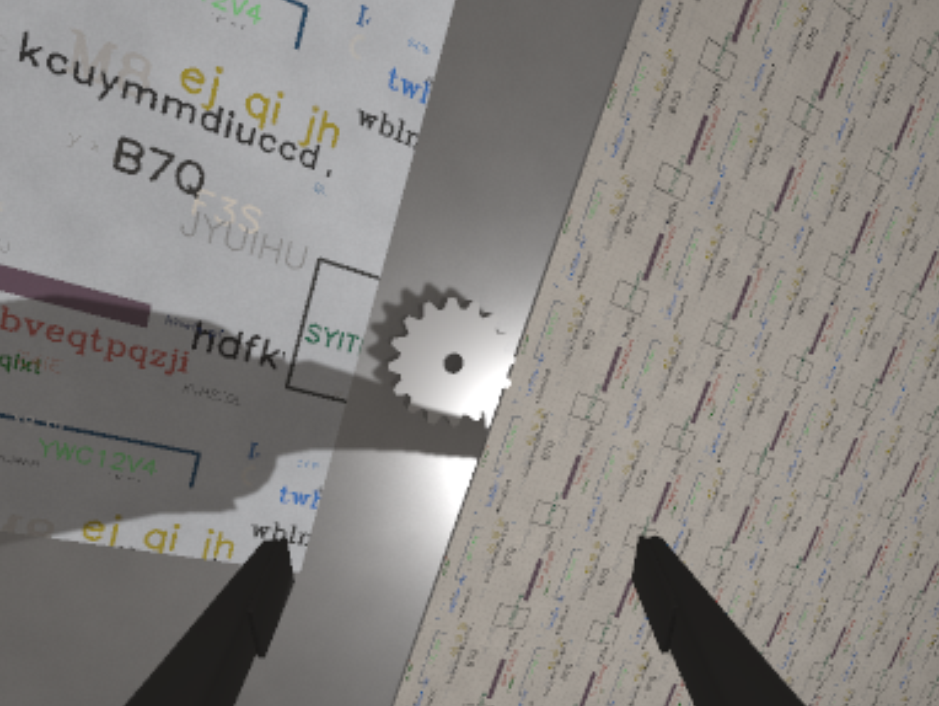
left or right of the jaws: pixel (281, 638)
A. left
B. right

A.

Please state the horizontal and vertical adjustment that aligns the gripper's axis with the gear.
A. right: 0.2 cm and up: 3.7 cm
B. right: 0.2 cm and down: 3.7 cm

A.

Please report the distance between the fingertips and pixel (274, 62).
A. 4.6 cm
B. 8.1 cm
C. 14.1 cm
D. 24.5 cm

C.

Pixel (281, 638): does the gripper go up or down in its camera picture to point straight at it?
A. up
B. down

B.

Along the approach direction, how far must the gripper still advance to reach the gear?
A. 2.2 cm
B. 0.5 cm
C. 1.1 cm
D. 4.4 cm

D.

What's the approach distance from the fingertips to pixel (281, 638) in centimeters?

1.7 cm

